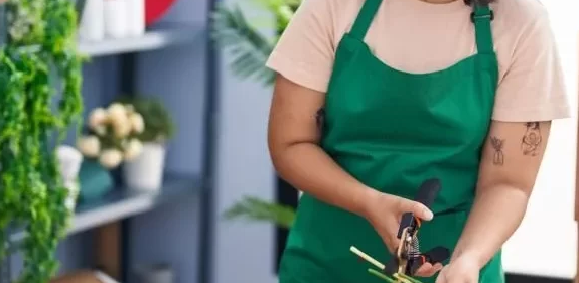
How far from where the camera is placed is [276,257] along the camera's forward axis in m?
4.18

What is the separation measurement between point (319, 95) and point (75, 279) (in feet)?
5.76

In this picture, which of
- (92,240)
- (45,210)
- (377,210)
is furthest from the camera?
(92,240)

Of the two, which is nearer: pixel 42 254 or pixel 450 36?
pixel 450 36

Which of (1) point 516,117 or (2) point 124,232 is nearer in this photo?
(1) point 516,117

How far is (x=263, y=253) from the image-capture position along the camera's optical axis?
418 cm

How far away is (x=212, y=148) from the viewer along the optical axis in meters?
4.11

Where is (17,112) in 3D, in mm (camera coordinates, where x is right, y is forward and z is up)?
(-637, 3077, 69)

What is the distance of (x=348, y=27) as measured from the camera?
2.31 meters

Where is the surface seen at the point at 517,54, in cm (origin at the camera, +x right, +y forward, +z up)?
(40, 227, 15)

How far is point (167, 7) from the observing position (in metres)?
3.95

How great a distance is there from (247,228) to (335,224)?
185 centimetres

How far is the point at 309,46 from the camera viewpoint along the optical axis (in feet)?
7.54

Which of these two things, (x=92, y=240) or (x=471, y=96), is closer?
(x=471, y=96)

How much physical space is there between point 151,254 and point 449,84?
7.38ft

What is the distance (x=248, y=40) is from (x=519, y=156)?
1591mm

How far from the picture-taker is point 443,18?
2286mm

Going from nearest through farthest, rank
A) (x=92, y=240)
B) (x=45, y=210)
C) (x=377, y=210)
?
(x=377, y=210) → (x=45, y=210) → (x=92, y=240)

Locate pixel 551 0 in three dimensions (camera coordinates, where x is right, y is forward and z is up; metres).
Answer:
(0.76, 3.78, 0.41)

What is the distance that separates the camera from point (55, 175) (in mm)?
3265

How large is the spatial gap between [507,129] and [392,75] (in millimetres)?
221

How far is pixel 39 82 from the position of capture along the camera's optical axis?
3.14 metres

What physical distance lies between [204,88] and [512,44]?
1.96 metres
